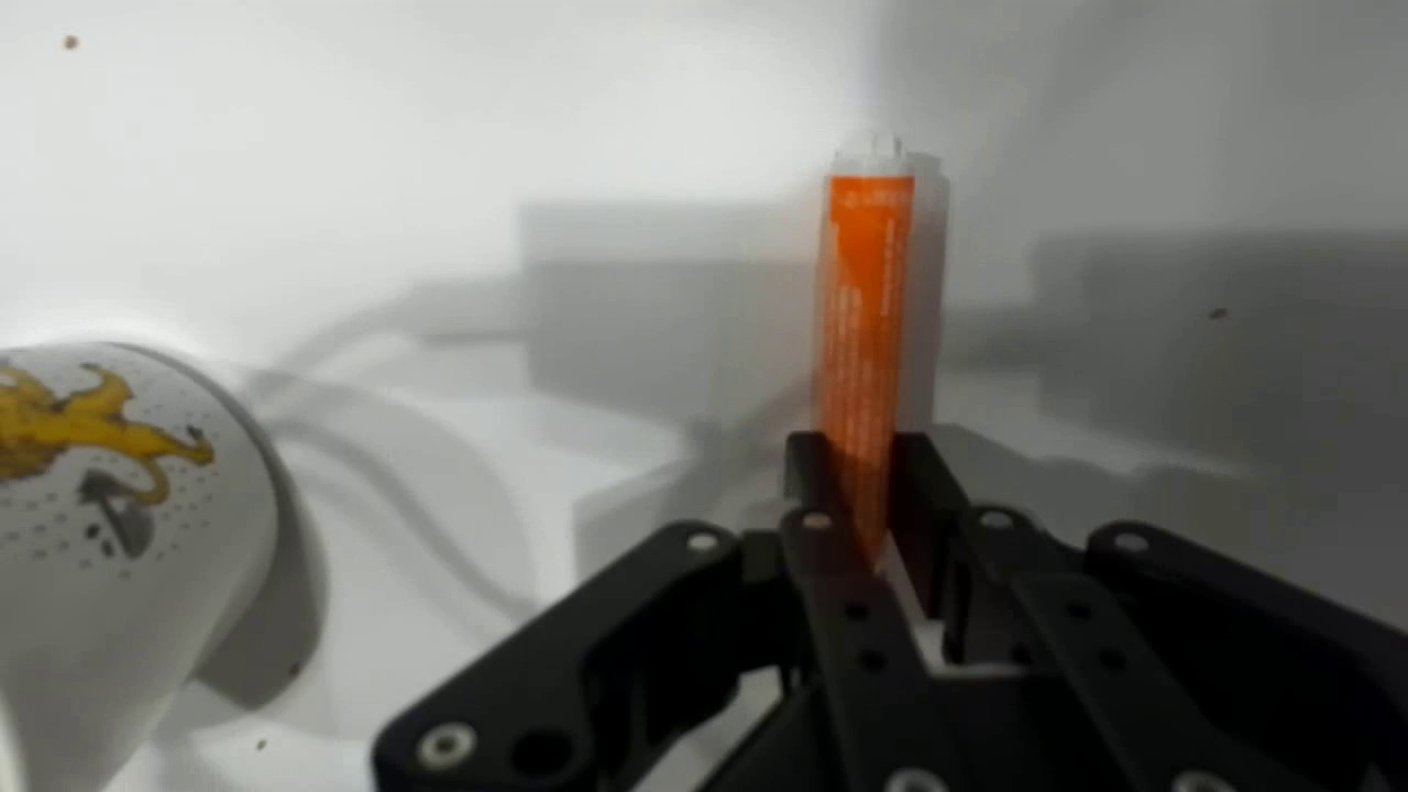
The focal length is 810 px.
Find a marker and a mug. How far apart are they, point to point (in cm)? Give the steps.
Marker: pixel (866, 298), depth ≈ 15.8 cm
Mug: pixel (111, 593), depth ≈ 12.8 cm
Offset in the image plane ≈ 13.5 cm
Depth offset = 15.8 - 12.8 = 3.0 cm
Total distance = √(offset in the image plane² + depth offset²) = √(13.5² + 3.0²) = 13.8 cm
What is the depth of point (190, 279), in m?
0.177
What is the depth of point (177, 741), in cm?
21.4
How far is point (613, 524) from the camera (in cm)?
19.4
